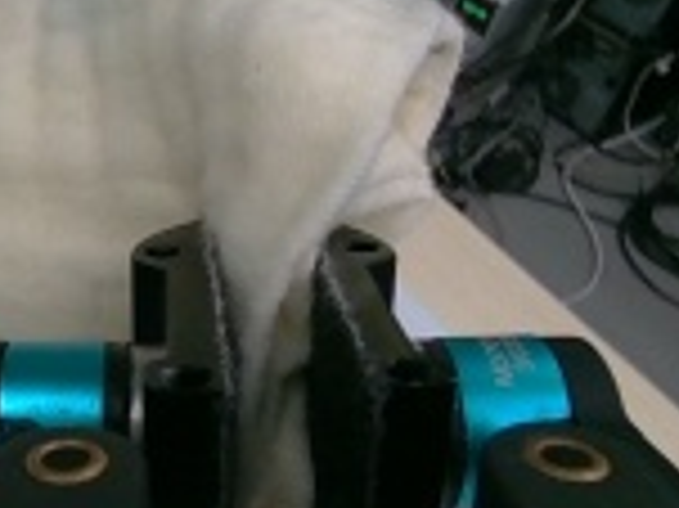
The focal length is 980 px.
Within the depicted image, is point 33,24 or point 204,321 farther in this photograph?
point 33,24

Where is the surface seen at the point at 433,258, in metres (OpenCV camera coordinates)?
(0.037, 0.002, 0.420)

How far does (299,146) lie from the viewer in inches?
4.28

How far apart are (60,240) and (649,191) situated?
1.57 m

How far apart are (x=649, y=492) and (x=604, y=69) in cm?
161.9

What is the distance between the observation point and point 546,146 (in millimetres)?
1651

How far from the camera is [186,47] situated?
12.7cm

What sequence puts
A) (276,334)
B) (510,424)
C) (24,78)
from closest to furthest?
(510,424), (276,334), (24,78)

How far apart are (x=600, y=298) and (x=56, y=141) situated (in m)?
1.38

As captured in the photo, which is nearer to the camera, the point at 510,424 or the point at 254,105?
the point at 510,424

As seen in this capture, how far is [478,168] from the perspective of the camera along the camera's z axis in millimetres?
1552

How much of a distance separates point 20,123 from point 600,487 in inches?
3.99

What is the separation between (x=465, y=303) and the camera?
0.41 m

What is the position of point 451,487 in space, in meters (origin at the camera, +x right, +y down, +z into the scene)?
(0.009, 0.019, 0.081)

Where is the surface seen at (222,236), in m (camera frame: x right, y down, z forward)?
(-0.014, -0.002, 0.112)

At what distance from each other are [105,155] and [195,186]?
16 millimetres

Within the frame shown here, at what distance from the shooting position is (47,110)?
14.0 centimetres

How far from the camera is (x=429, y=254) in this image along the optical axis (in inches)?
16.64

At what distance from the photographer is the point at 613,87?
1.61 m

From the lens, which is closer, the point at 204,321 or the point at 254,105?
the point at 204,321

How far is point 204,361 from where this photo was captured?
79 mm

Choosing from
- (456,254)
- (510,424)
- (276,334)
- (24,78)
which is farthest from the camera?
(456,254)

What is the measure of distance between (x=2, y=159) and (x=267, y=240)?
0.173ft
